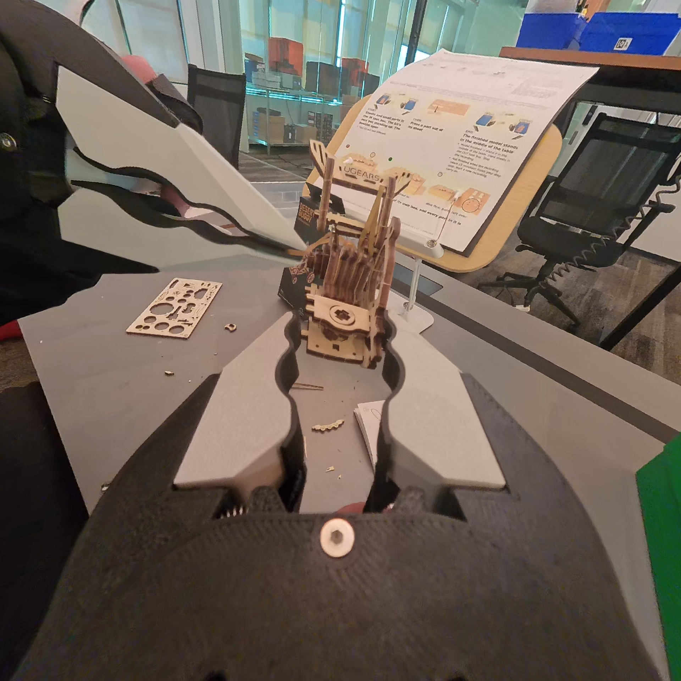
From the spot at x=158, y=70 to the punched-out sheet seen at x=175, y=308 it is 529.9cm.
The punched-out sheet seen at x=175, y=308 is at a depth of 48.0cm.
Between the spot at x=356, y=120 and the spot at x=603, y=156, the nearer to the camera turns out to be the spot at x=356, y=120.
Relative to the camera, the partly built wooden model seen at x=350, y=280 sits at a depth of 14.8cm.
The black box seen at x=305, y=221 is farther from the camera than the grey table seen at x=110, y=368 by 7.7cm.
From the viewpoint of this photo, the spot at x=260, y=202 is 12.3cm away.
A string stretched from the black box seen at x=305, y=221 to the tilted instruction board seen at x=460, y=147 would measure 24.8cm.
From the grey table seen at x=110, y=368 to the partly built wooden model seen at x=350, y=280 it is 38.8cm.
